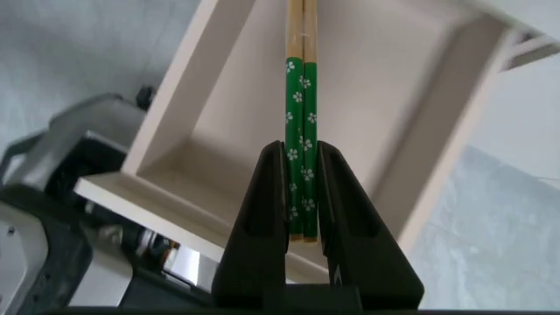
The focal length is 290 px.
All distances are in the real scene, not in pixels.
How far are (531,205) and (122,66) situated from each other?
4.120 feet

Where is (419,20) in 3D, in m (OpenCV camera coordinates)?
(0.223, -0.216, 0.452)

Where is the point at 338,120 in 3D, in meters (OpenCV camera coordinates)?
(0.098, -0.060, 0.476)

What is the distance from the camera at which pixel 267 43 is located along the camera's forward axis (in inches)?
18.25

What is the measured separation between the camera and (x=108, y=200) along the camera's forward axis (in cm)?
29.4

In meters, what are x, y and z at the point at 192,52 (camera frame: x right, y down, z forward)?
(-0.098, -0.119, 0.327)

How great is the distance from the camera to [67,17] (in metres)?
0.803

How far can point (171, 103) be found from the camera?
0.337 m

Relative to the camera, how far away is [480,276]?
0.853 metres

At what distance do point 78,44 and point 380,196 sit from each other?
2.943ft

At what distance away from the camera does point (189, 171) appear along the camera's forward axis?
47.8 centimetres

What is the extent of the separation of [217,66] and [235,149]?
5.22 inches

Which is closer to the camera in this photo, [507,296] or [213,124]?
[213,124]

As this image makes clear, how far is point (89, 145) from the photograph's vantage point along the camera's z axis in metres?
0.614

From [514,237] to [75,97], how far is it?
4.411 feet

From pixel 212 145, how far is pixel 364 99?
0.867ft

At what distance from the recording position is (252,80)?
46.9cm

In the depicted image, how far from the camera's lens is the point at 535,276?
0.851 m

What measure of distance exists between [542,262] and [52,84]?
152.4 centimetres

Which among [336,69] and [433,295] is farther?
[433,295]

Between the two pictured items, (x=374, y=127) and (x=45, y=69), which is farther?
(x=45, y=69)
